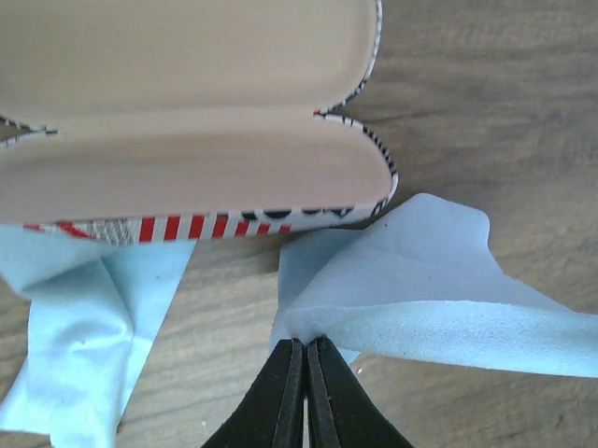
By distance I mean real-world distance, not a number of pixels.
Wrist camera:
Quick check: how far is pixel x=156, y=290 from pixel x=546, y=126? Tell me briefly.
That's roughly 0.230 meters.
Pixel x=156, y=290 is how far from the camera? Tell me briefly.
It's about 0.171 meters away.
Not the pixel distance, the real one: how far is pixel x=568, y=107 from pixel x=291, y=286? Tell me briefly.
Just about 0.194 meters.
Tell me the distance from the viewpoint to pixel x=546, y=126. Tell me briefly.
Pixel x=546, y=126 sits about 0.209 meters away.
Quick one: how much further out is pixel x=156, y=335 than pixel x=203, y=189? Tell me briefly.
Around 0.038 meters, I think.
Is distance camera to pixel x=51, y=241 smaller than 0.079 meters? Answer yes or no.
no
